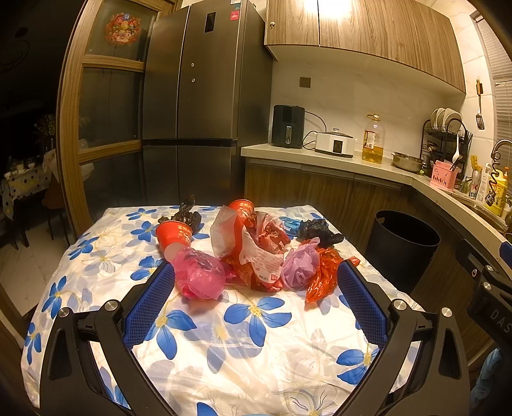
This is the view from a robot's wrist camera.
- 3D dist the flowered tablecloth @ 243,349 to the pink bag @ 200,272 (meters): 0.12
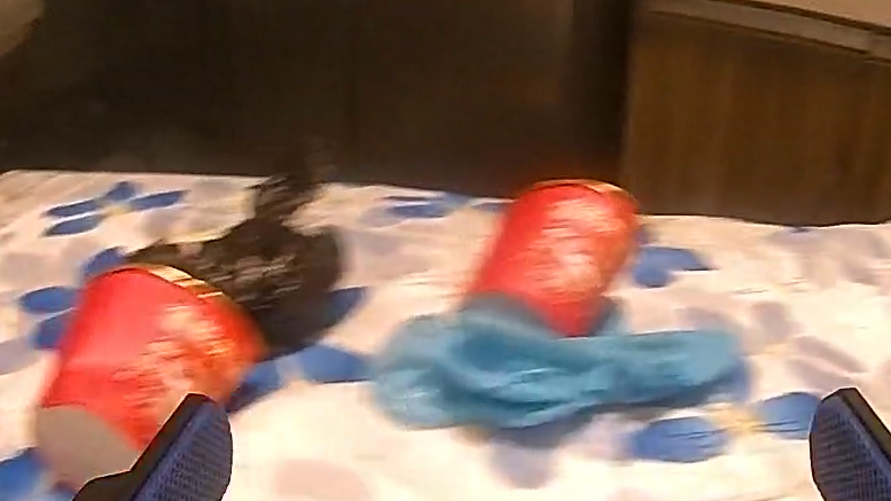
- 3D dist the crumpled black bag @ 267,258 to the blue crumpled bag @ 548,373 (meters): 0.14
